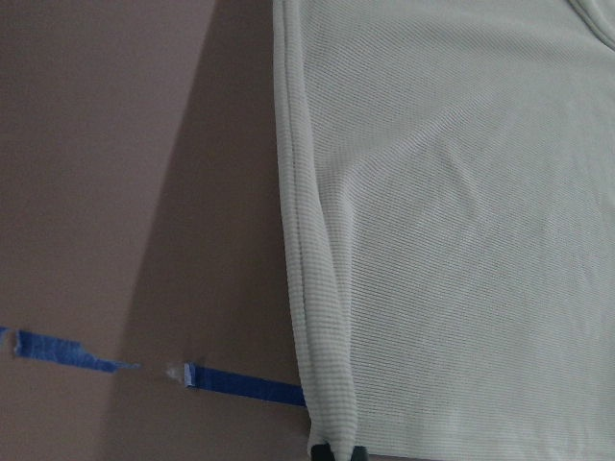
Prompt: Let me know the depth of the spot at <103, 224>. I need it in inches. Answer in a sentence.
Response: That's 7.7 inches.

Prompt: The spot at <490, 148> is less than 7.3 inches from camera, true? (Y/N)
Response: N.

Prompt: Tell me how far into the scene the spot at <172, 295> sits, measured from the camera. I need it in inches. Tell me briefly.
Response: Close to 8.2 inches.

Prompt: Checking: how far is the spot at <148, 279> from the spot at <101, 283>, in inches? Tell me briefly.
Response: Around 0.8 inches.

